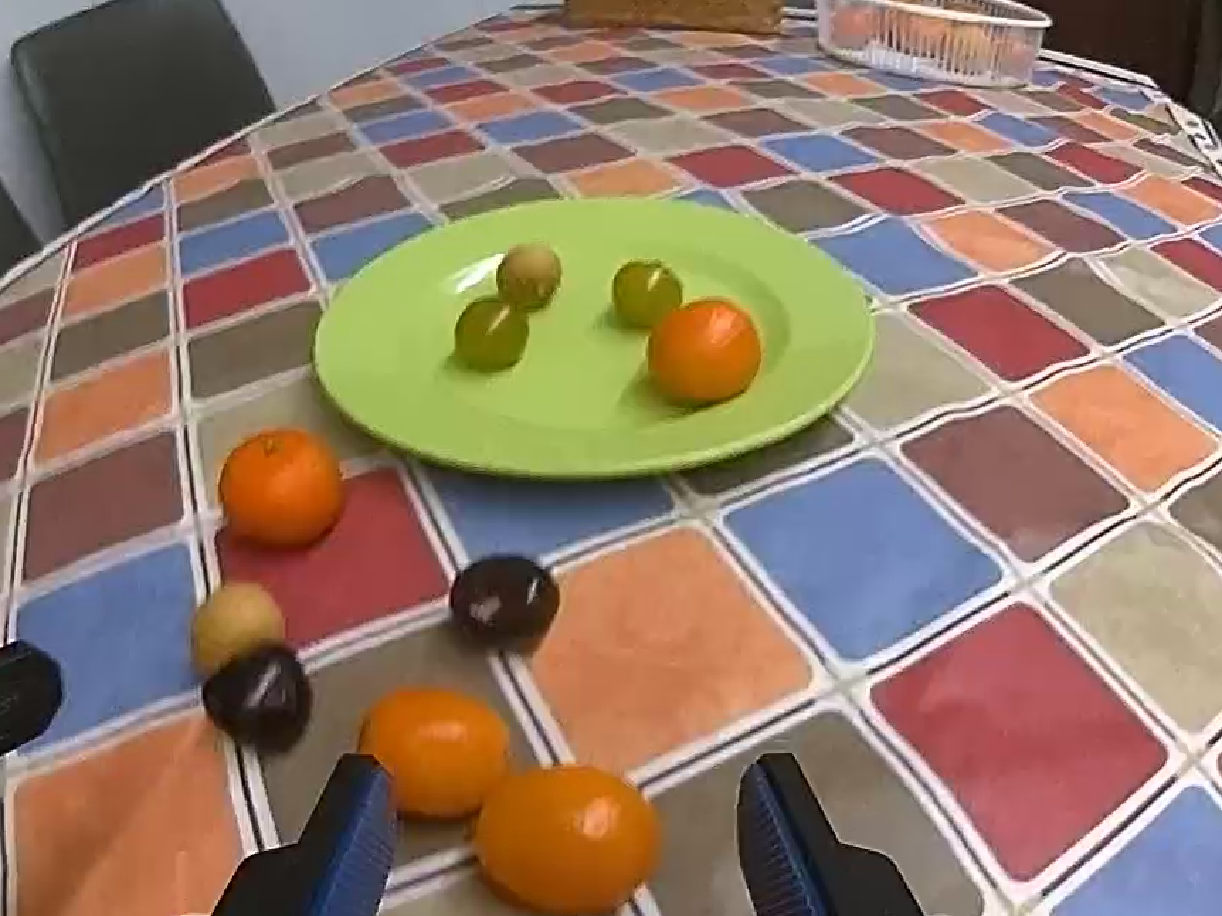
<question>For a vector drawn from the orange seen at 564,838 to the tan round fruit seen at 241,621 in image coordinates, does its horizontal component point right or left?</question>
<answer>Left</answer>
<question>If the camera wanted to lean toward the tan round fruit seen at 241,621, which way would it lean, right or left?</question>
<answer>Left</answer>
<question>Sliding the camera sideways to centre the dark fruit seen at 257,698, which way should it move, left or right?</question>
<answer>Left</answer>
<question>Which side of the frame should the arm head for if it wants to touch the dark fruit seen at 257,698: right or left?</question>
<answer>Left</answer>
